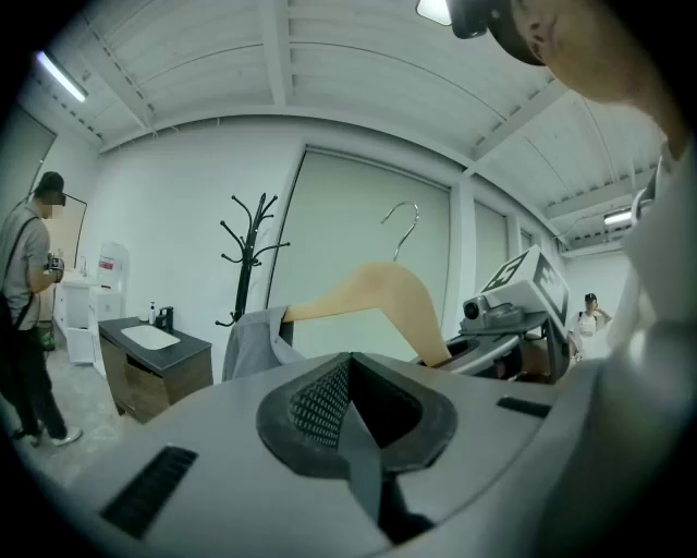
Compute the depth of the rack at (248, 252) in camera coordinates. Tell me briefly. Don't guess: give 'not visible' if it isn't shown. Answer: Estimated at 2.5 ft.
